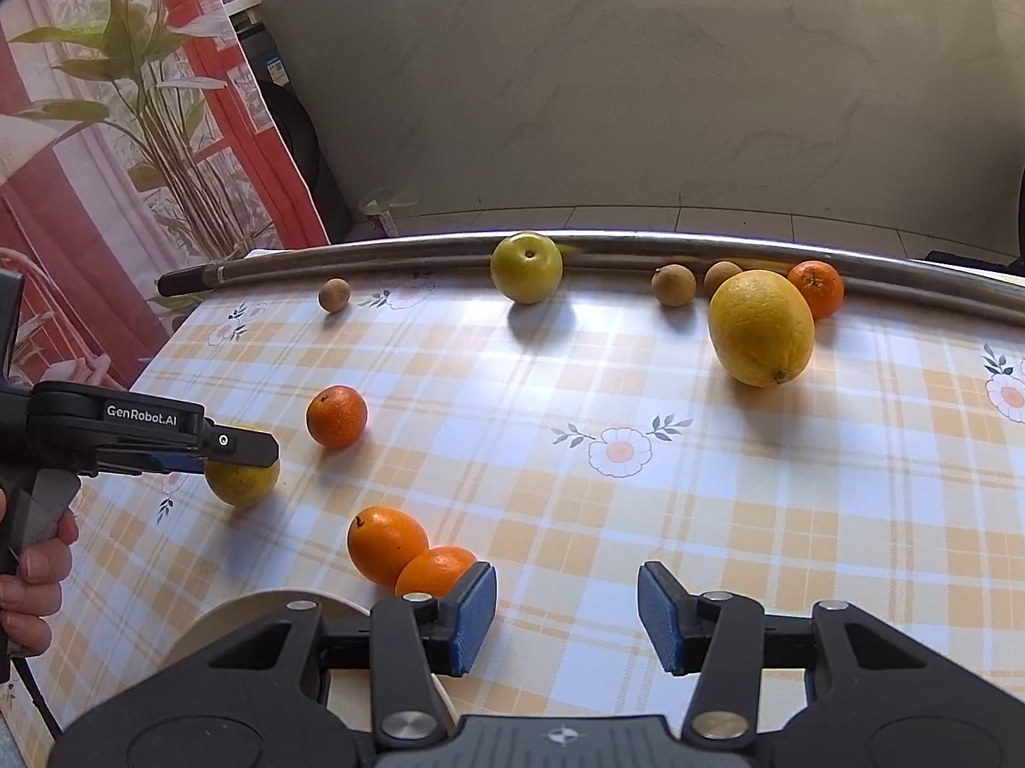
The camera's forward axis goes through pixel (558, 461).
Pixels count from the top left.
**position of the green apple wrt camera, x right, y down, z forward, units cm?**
-2.3, -10.9, 31.7

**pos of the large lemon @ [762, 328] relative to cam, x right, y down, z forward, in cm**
9.4, -5.4, 23.2

